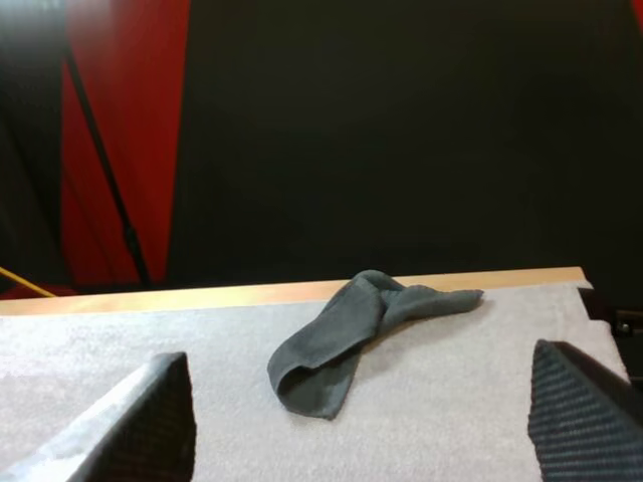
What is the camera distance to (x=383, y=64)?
1.23 meters

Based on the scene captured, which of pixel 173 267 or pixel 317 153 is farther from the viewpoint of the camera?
pixel 173 267

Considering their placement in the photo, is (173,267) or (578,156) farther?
(173,267)

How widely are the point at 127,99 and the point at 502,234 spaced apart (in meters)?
0.89

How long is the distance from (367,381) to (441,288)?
224 millimetres

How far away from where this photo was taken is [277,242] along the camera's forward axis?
148.1 cm

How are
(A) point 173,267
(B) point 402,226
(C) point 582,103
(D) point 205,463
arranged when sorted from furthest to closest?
(A) point 173,267 → (B) point 402,226 → (C) point 582,103 → (D) point 205,463

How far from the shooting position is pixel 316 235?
4.735ft

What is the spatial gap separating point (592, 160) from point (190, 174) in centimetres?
88.3

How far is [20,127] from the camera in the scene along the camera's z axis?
1.44 meters

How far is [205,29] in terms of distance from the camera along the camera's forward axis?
1273 millimetres

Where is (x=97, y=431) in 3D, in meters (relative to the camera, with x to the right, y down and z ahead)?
(-0.031, 0.024, 0.083)

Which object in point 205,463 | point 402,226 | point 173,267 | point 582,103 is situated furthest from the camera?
point 173,267

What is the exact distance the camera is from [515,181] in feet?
4.16

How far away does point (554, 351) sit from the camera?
0.11 m

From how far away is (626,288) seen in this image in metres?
1.31

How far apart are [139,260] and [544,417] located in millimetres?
1377

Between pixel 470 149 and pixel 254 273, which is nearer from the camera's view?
pixel 470 149

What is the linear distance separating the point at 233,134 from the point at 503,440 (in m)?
0.98

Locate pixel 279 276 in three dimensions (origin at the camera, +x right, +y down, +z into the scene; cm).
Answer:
(-12.3, 6.5, 152.8)

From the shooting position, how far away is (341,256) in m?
1.46

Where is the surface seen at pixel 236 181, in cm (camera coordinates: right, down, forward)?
(-21.7, -16.4, 144.0)

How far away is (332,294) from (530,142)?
58.8cm
